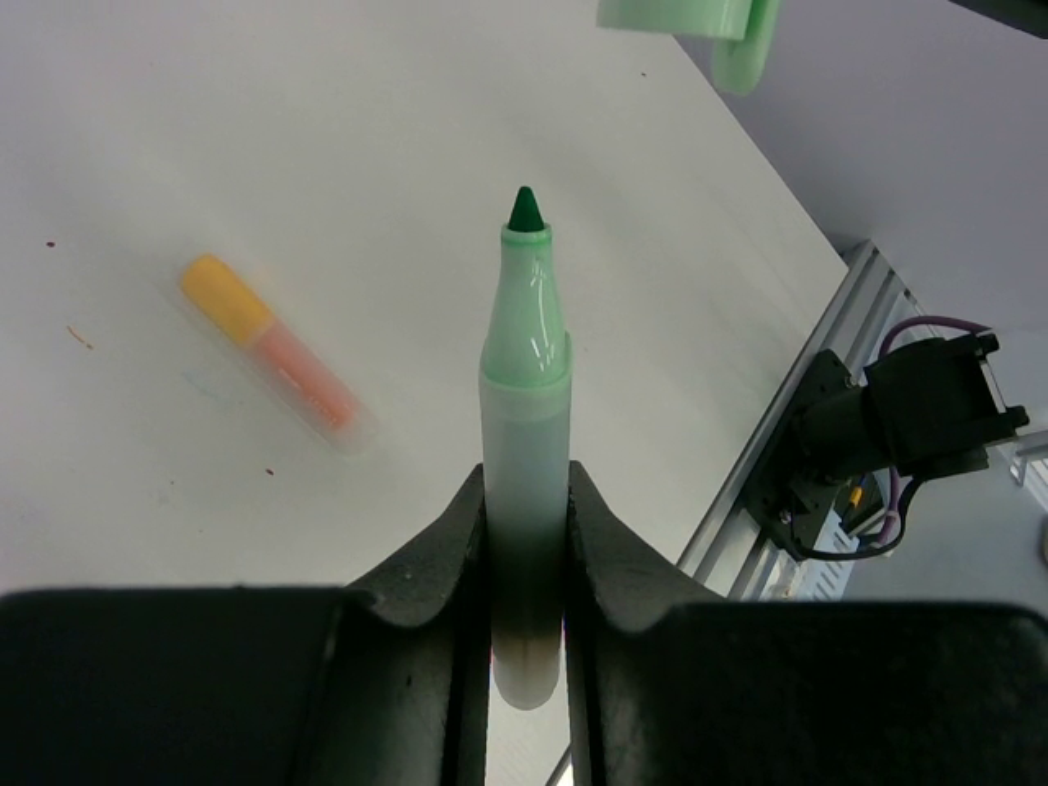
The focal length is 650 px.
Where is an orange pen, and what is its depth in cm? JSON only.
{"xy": [213, 287], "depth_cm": 29.4}
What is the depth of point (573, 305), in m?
0.433
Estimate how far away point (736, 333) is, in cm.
52.0
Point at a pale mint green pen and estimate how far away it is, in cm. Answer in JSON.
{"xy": [526, 359], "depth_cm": 9.1}
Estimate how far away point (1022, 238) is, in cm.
61.6
